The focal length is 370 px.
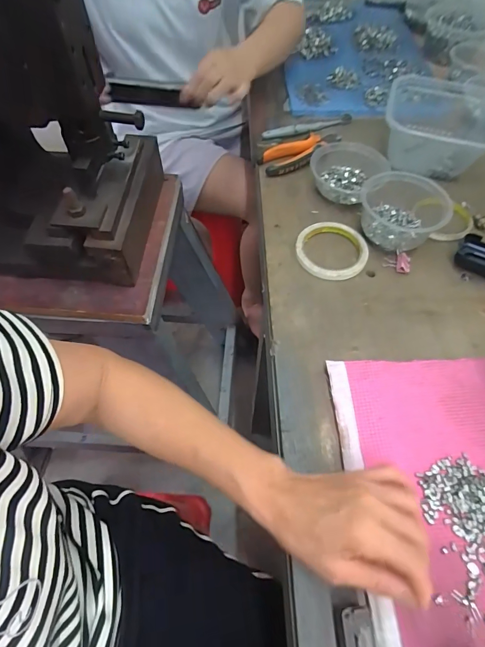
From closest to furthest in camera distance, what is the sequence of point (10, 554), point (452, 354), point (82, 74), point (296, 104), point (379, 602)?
point (10, 554) → point (379, 602) → point (82, 74) → point (452, 354) → point (296, 104)

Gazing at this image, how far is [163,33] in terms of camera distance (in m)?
0.70

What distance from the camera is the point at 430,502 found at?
337 millimetres

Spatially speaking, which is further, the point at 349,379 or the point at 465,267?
the point at 465,267

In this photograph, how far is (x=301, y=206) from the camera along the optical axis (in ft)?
1.82

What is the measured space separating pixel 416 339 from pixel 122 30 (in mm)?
726

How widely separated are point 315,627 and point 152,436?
8.04 inches

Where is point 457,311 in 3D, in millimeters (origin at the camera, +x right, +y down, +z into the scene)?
(269, -15, 462)

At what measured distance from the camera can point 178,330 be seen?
1.22 metres

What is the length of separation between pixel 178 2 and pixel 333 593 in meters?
0.89

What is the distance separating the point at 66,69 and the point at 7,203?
211 mm

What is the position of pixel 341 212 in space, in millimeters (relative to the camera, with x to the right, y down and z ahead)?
(149, -166, 552)

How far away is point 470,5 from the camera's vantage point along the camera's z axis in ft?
2.65

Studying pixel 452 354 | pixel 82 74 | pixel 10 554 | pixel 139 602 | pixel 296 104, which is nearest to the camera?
pixel 10 554

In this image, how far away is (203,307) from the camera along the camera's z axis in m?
1.00

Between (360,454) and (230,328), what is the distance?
0.72 meters

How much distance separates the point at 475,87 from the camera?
65.4cm

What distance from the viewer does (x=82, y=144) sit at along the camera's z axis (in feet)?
1.44

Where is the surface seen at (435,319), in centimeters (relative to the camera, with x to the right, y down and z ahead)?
(23.8, -0.4, 45.4)

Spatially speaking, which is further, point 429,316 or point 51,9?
point 429,316

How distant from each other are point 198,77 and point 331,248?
30.6 centimetres

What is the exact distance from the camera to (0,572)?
211 mm

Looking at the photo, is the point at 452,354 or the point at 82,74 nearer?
the point at 82,74
